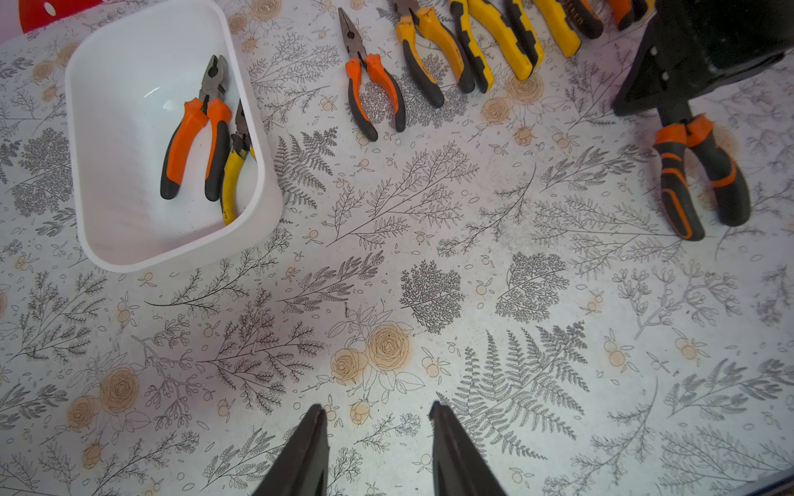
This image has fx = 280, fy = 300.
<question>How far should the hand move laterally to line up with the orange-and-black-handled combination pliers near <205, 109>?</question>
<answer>left 19.5 centimeters</answer>
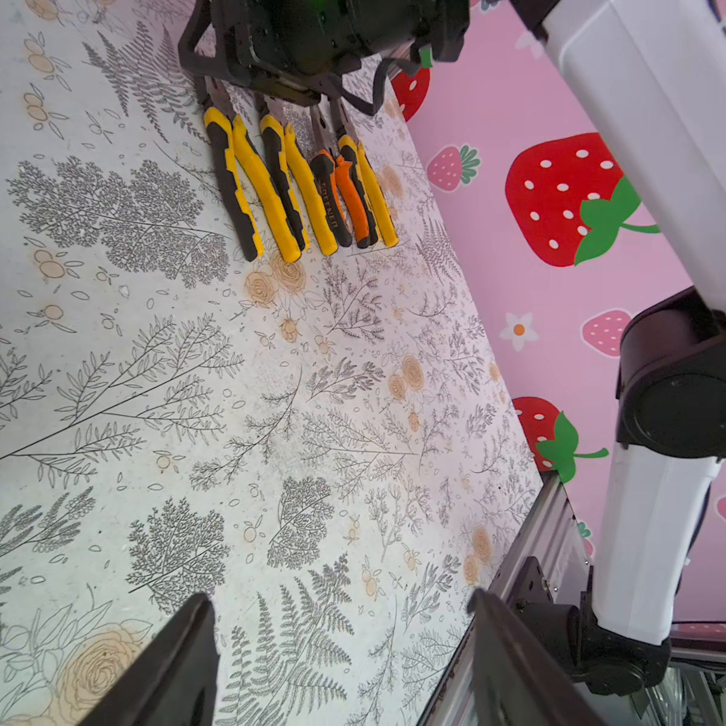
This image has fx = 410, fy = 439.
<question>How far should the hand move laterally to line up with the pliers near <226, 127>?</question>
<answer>left 10.1 centimeters</answer>
